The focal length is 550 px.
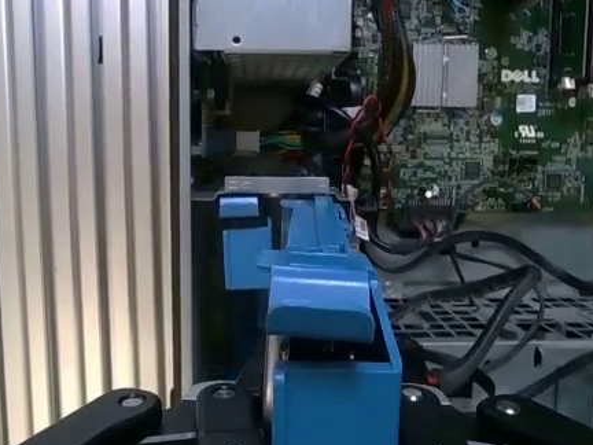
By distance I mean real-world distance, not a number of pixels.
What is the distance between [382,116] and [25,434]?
1.084 ft

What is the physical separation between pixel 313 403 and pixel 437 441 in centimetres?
2.3

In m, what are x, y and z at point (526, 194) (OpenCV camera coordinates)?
(0.158, -0.020, 0.381)

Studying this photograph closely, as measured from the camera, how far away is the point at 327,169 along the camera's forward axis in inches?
12.54

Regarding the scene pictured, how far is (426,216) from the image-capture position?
0.374m

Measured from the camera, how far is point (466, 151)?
37.3 cm

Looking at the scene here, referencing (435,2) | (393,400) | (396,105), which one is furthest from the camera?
(435,2)

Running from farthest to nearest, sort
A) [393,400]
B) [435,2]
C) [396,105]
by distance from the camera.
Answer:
[435,2] → [396,105] → [393,400]

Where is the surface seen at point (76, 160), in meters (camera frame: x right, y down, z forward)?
(-0.151, -0.043, 0.363)

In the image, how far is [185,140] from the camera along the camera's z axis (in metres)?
0.208

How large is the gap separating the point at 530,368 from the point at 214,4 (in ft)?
0.838

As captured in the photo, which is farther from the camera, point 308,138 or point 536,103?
point 536,103

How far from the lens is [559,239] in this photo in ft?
1.321

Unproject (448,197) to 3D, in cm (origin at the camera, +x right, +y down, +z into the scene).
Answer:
(10.3, -1.8, 37.6)

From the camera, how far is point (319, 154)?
314 mm

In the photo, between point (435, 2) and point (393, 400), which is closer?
point (393, 400)

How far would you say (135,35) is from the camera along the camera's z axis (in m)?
0.356

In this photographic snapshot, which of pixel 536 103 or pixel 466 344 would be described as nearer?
pixel 466 344

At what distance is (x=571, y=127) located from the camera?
0.378 m

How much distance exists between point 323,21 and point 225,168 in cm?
8.4

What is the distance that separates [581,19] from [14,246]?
0.402m

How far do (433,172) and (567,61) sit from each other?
0.360ft

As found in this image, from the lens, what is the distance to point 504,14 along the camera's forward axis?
1.178 feet
